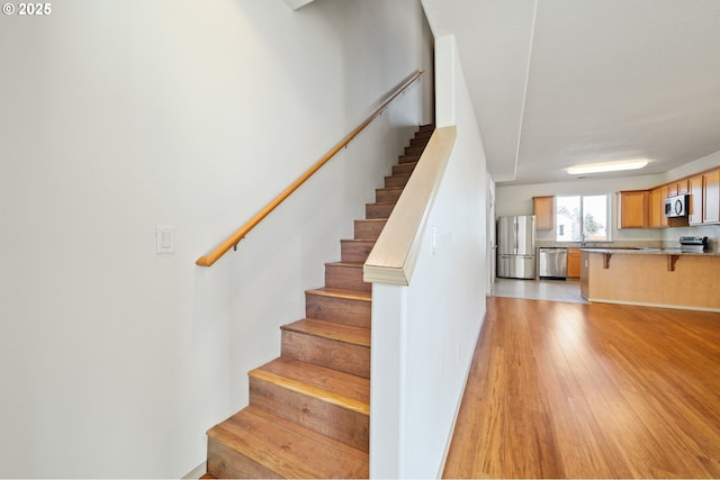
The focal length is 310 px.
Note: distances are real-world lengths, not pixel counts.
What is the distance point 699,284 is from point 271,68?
255 inches

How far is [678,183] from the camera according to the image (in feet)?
19.0

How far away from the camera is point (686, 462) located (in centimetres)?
158

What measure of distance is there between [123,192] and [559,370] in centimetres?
325

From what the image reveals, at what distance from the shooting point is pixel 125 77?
1.19 metres

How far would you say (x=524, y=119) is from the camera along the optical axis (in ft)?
12.3

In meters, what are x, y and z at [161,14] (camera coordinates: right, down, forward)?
(-0.83, -0.95, 1.30)

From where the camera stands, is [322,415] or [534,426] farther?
[534,426]

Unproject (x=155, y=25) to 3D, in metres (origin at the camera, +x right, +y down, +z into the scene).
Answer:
(-0.84, -0.89, 1.28)

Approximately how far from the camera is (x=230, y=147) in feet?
5.30

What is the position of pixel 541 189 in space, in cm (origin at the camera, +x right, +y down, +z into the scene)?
(475, -132, 812)

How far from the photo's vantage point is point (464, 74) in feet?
6.86

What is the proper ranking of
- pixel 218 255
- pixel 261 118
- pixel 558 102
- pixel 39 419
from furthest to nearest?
pixel 558 102
pixel 261 118
pixel 218 255
pixel 39 419

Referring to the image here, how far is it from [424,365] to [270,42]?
1954 millimetres

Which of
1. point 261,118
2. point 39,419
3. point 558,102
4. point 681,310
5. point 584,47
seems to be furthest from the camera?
point 681,310

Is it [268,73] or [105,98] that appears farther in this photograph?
[268,73]

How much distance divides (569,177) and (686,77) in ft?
16.3

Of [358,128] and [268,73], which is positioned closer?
[268,73]

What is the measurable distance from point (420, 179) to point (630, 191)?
8.27 meters

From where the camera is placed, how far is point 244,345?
5.55ft

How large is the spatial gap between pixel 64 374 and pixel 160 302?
1.17ft

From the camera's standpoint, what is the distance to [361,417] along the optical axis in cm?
137

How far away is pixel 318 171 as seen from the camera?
232 centimetres
